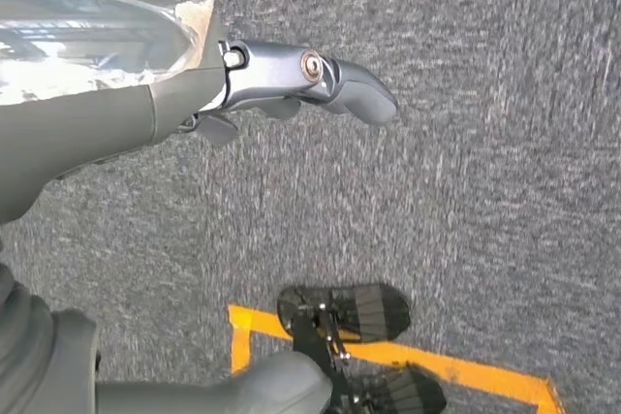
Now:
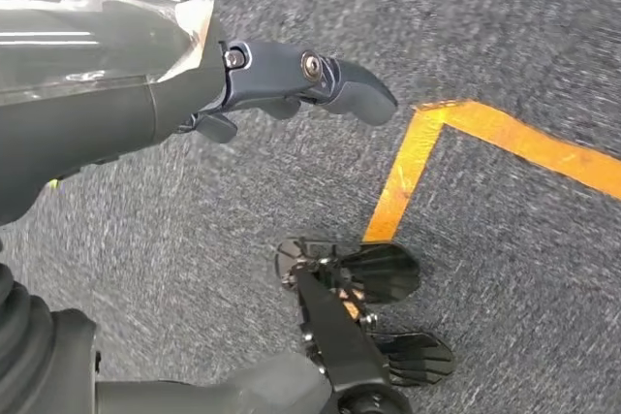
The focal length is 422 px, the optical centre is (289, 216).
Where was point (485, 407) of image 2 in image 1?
out of view
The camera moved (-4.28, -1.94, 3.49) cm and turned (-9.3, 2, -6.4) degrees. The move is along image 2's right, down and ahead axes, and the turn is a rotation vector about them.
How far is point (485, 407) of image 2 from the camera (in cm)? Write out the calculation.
Match in image 1: out of view, so can't triangulate
Estimated depth ≈ 52.2 cm
